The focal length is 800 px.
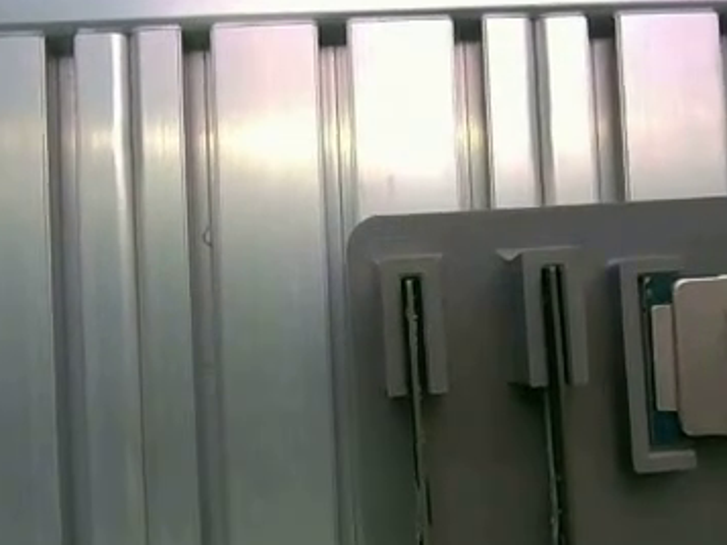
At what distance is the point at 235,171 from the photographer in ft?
0.78

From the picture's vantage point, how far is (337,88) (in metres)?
0.24

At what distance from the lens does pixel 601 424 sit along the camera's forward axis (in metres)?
0.22

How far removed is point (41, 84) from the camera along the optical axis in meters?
0.24

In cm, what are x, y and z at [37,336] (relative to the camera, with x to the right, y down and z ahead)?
(-9.3, 1.9, 23.4)

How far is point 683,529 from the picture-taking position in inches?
8.49

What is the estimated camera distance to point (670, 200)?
23.1 cm

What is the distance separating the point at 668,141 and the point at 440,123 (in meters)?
0.07

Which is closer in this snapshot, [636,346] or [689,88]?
[636,346]

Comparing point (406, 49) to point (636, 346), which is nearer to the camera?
point (636, 346)

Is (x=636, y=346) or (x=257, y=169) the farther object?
(x=257, y=169)

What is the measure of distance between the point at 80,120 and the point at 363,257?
0.303ft

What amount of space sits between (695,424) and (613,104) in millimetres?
97

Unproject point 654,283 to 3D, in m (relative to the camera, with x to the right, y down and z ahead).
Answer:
(0.079, 0.003, 0.213)

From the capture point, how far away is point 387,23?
0.791ft

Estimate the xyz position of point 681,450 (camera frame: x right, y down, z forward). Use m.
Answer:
(0.086, 0.048, 0.209)

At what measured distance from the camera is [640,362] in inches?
8.31

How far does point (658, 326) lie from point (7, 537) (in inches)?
7.54

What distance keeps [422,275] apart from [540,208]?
0.155 ft

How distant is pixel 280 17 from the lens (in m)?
0.24
